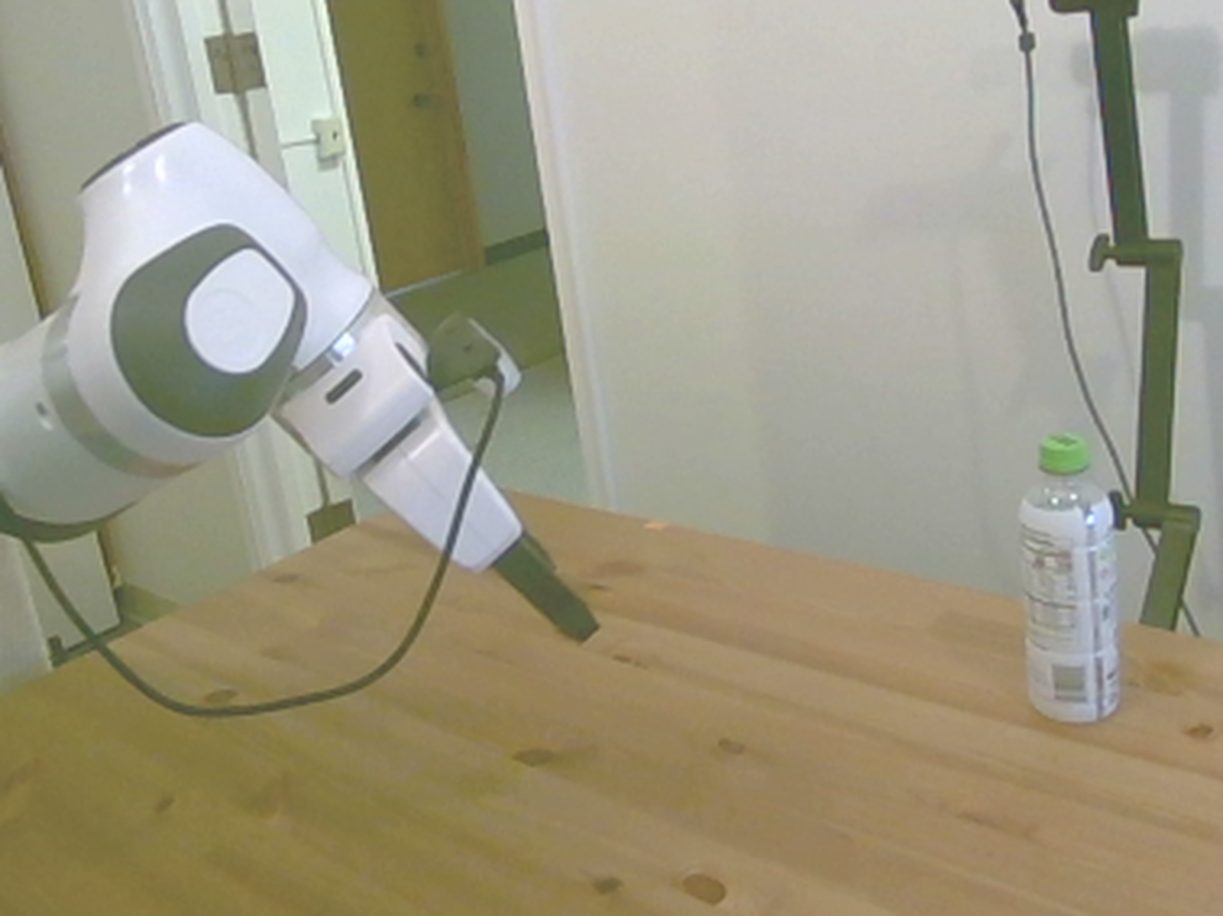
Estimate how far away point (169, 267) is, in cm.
56.4
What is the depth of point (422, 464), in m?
0.620
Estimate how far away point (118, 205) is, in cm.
59.1
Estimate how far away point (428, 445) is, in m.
0.622
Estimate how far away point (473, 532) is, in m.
0.630
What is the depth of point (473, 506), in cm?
62.8
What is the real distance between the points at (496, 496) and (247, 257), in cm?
16.5
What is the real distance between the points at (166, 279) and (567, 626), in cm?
29.6
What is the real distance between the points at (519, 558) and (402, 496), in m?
0.093
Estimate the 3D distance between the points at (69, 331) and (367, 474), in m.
0.150
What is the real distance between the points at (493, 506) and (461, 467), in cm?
2.6
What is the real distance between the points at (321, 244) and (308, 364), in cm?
6.2
